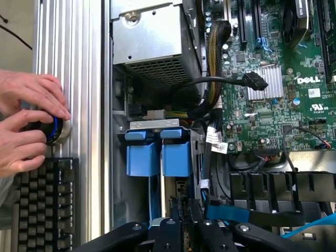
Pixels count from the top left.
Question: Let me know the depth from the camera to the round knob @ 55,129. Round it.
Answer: From the viewpoint of this photo, the round knob @ 55,129 is 36 centimeters away.

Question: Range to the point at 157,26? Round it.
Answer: The range from the camera to the point at 157,26 is 17 centimeters.

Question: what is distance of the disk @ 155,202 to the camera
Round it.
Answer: In camera coordinates, the disk @ 155,202 has a depth of 20 centimeters.

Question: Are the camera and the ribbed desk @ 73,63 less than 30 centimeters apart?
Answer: Nope.

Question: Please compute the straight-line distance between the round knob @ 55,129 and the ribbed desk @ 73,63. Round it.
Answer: A straight line from the round knob @ 55,129 to the ribbed desk @ 73,63 would be 14 centimeters long.

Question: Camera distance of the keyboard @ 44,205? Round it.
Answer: Relative to the camera, the keyboard @ 44,205 sits at a depth of 35 centimeters.

